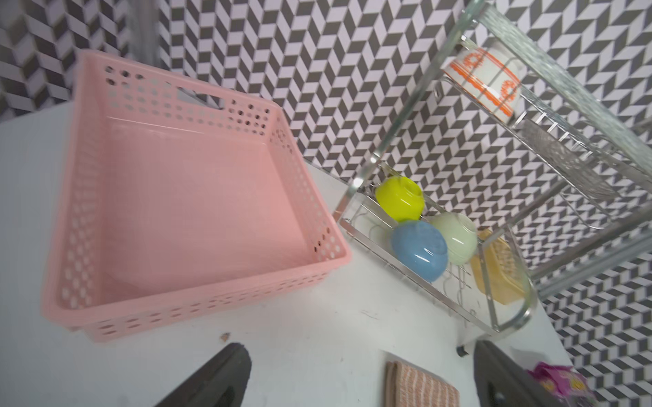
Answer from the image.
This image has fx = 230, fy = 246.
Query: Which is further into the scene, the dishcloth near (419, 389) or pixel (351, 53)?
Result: That would be pixel (351, 53).
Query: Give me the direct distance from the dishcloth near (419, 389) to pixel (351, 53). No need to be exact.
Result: Roughly 539 mm in a straight line.
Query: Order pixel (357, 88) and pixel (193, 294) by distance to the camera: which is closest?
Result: That's pixel (193, 294).
